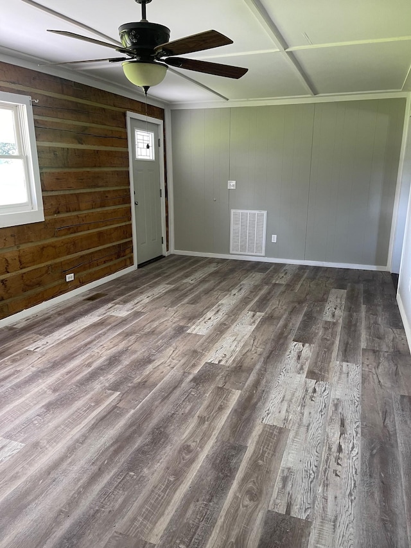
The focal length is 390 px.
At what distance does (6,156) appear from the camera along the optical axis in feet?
12.0

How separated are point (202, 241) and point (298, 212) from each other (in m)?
1.67

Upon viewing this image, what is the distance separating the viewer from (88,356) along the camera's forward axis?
10.3ft

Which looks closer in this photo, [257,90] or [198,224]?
[257,90]

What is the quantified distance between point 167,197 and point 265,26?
3965mm

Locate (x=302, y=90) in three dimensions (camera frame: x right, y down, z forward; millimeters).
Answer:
(1237, -2334, 5016)

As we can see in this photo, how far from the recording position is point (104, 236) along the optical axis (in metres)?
5.02

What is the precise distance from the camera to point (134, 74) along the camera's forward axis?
2242 millimetres

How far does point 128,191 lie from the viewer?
5438mm

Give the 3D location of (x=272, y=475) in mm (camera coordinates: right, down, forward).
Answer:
(327, 982, 1921)

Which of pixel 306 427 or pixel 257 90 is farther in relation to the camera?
pixel 257 90

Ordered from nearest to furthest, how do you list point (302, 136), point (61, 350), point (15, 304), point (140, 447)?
point (140, 447) < point (61, 350) < point (15, 304) < point (302, 136)

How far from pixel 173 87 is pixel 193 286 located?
251 cm

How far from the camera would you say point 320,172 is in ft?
18.7

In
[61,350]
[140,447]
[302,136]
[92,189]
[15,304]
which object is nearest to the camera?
[140,447]

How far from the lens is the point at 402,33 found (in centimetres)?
290

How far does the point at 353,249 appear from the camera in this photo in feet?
18.9

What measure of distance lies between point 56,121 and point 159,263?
8.75 ft

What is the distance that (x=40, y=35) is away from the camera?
3076 millimetres

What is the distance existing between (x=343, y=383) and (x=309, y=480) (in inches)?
39.4

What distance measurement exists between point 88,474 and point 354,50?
367 centimetres

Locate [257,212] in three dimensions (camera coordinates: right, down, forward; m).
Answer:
(0.82, -0.95, 6.17)
